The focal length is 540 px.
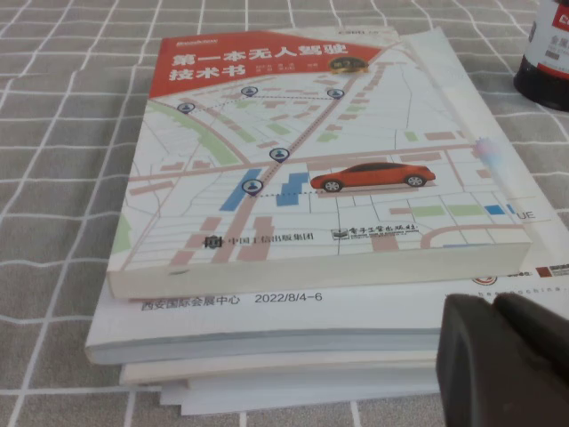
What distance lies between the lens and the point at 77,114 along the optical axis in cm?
42.5

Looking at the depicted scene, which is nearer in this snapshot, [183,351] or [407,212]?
[183,351]

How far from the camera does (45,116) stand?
0.42m

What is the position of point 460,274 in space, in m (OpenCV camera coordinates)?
(0.079, 0.023, 0.235)

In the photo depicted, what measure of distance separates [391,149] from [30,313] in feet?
0.66

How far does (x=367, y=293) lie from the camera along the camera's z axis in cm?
23.1

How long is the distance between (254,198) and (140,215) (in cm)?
5.3

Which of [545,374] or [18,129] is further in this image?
[18,129]

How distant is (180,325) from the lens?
0.22 m

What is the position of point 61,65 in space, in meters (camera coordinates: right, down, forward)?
(-0.197, -0.141, 0.492)

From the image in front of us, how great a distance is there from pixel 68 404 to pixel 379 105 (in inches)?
8.88

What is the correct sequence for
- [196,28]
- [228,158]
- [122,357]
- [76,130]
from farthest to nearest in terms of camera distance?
[196,28], [76,130], [228,158], [122,357]

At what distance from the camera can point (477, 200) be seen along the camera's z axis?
0.25 m

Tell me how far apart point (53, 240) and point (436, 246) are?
0.708 feet

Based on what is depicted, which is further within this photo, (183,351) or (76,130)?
(76,130)

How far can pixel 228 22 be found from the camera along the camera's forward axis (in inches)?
22.77

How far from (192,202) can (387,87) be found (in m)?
0.15

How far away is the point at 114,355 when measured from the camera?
219mm

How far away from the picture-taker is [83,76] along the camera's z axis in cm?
47.4

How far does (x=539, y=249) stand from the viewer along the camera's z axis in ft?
0.81

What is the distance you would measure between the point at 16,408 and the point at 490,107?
1.298 ft

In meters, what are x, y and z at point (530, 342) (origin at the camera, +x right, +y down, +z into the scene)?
(0.042, 0.020, 0.092)

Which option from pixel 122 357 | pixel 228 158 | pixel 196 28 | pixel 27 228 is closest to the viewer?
pixel 122 357
